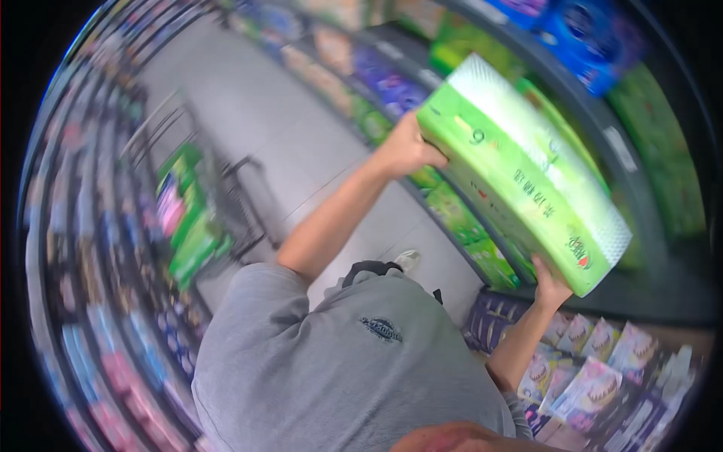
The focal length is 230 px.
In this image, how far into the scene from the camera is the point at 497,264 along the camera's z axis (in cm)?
105.1

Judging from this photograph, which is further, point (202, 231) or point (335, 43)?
point (335, 43)

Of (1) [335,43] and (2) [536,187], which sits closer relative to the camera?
(2) [536,187]

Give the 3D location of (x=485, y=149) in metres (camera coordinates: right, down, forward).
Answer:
(0.104, -0.080, 0.186)

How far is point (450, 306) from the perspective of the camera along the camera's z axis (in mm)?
1552

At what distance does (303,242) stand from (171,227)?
0.909 meters

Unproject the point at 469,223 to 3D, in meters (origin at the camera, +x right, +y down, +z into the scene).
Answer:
(0.478, -0.065, 1.079)

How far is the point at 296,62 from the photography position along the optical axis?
1273 mm

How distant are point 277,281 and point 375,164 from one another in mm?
190

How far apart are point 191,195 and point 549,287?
4.096ft

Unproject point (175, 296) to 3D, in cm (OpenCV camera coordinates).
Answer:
(-128.5, 38.8, 108.0)

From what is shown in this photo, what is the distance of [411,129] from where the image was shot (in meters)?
0.251

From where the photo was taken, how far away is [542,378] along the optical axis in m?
0.469

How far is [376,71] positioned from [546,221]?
1030mm

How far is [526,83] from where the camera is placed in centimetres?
37.3

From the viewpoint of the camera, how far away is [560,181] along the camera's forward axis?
6.39 inches

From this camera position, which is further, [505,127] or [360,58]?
[360,58]

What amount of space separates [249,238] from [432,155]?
963 millimetres

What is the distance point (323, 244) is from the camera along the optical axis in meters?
0.317

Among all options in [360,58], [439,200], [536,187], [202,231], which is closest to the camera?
[536,187]

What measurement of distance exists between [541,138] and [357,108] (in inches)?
52.25

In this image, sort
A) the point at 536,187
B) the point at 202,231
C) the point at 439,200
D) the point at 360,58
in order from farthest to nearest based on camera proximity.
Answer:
1. the point at 439,200
2. the point at 360,58
3. the point at 202,231
4. the point at 536,187

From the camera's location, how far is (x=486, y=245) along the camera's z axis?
102.3 cm
